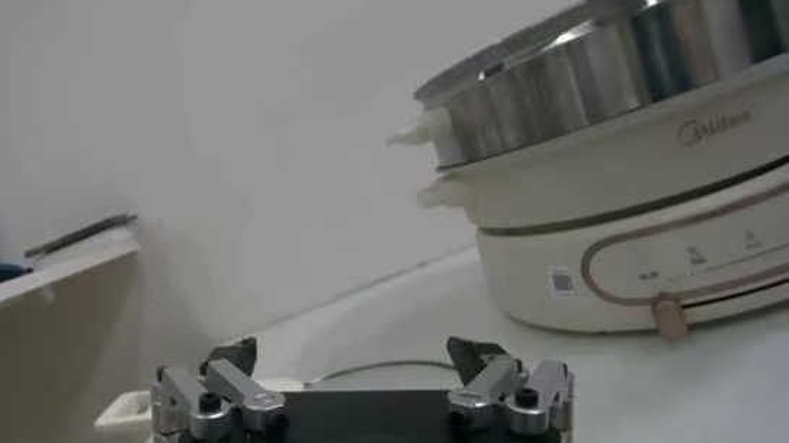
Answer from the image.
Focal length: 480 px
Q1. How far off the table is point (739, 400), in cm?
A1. 0.0 cm.

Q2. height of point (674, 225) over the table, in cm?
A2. 8.0 cm.

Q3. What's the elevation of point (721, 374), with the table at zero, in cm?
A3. 0.0 cm.

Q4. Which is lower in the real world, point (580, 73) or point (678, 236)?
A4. Point (678, 236).

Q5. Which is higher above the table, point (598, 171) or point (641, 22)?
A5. Point (641, 22).

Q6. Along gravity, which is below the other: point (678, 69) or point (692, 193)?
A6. Point (692, 193).

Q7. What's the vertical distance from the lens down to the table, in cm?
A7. 19.3 cm.

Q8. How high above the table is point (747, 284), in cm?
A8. 3.2 cm.

